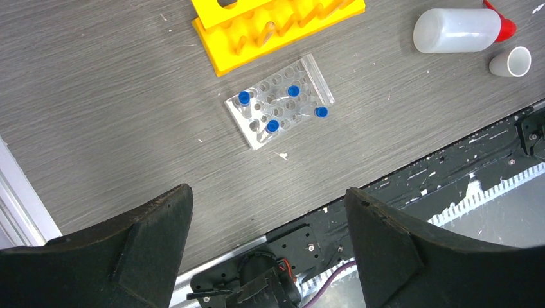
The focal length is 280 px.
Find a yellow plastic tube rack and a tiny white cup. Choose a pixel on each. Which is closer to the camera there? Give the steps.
Yellow plastic tube rack: pixel (245, 29), depth ~ 36.5 cm
Tiny white cup: pixel (511, 62), depth ~ 43.2 cm
Comparison: 36.5 < 43.2
Closer: yellow plastic tube rack
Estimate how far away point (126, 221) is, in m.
0.09
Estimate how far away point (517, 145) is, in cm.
49.3
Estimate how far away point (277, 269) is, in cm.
32.4
